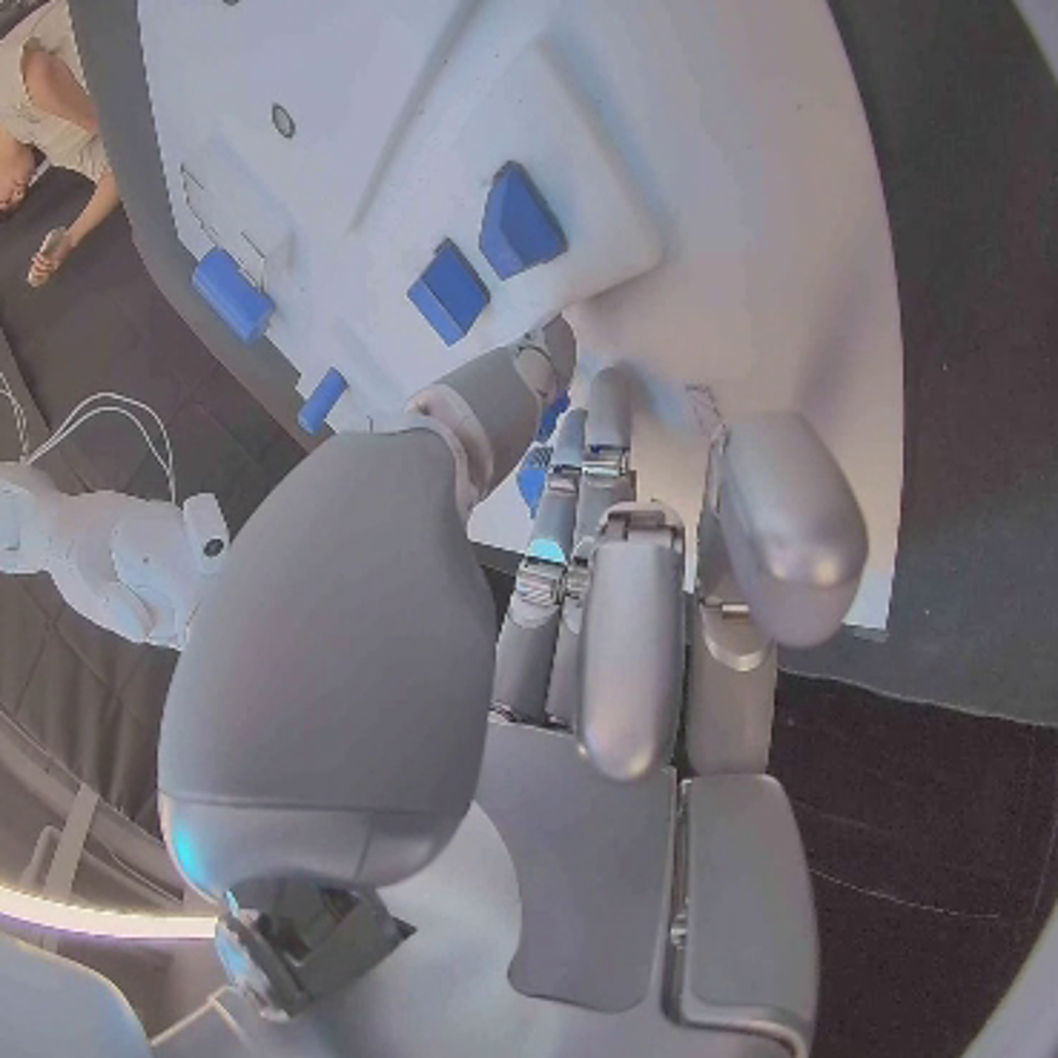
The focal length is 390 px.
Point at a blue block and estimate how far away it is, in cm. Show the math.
Location: (520, 233)
Opposite edges: (491, 190), (535, 263)
Size in the image = sqrt((535 - 491)^2 + (263 - 190)^2) = 85 px
True size: about 1.9 cm
Depth = focal length * true size / size in the image = 390 * 1.9 / 85 = 8.7 cm
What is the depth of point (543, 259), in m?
0.094
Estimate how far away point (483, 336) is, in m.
0.147
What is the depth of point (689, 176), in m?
0.070
